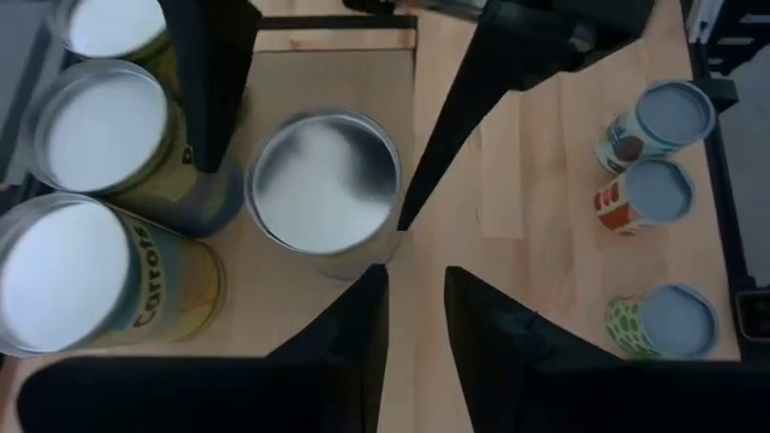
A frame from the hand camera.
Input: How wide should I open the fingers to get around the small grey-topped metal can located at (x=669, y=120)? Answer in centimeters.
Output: 5.7 cm, roughly.
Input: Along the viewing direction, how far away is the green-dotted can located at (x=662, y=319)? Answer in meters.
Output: The depth is 0.329 m.
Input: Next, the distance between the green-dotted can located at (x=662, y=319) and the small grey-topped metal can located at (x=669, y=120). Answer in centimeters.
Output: Close to 17.4 cm.
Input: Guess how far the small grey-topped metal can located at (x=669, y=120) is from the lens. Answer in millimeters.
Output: Maybe 343 mm.
